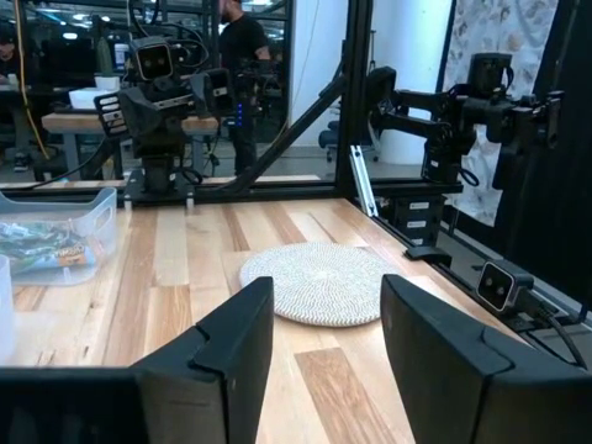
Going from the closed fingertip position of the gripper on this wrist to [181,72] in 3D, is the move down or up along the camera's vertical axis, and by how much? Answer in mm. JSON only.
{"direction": "up", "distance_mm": 233}

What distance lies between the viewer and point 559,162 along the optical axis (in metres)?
2.14

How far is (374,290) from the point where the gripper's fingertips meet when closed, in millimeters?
369

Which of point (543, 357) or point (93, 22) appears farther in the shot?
point (93, 22)

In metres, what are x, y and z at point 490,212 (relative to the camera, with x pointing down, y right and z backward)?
(-0.061, 1.300, -2.668)

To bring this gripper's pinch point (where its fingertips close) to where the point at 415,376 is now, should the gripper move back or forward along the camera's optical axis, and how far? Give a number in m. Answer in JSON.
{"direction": "back", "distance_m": 0.027}

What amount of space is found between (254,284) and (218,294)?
0.37 meters

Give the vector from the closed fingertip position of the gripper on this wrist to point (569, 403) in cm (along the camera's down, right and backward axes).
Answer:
(-0.1, 2.0, 6.7)

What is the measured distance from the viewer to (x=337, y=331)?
40.1cm

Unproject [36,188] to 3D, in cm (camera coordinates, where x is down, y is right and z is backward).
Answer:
(-6.3, -48.3, -73.5)

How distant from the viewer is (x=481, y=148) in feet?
8.91

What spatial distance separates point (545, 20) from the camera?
222.3 centimetres

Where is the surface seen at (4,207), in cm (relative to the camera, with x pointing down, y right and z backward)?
(-1.9, -39.9, -53.9)

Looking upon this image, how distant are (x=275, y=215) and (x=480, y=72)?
0.50m

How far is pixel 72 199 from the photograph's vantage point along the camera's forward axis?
70.5cm

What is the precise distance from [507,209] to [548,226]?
0.33 m

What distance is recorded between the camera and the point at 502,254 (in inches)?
101.43

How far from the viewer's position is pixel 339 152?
0.80 meters

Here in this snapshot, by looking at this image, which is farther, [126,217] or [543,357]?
[126,217]

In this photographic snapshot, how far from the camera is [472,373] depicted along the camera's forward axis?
6.1cm

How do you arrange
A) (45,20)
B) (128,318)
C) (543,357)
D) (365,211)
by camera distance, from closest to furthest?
(543,357)
(128,318)
(365,211)
(45,20)

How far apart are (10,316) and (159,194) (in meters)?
0.40

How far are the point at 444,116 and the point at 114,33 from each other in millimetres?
3219

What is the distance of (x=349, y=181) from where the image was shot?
2.673 ft

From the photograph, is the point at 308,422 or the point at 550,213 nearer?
the point at 308,422

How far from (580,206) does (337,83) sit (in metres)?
1.88

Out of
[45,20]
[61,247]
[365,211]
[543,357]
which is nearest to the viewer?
[543,357]
